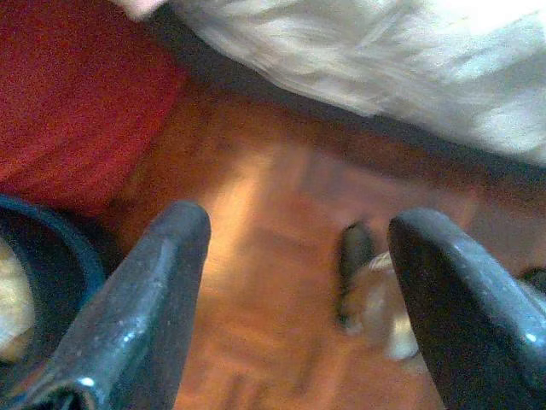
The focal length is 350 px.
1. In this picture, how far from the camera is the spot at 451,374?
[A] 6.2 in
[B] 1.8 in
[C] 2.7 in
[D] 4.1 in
C
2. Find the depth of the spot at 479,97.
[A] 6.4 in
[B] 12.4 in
B
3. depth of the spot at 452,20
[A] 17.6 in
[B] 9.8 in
B
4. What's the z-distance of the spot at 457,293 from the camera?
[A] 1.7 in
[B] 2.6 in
B
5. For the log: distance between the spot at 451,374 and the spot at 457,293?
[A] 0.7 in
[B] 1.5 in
A
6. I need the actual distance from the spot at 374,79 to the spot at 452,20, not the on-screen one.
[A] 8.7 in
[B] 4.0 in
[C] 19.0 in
B
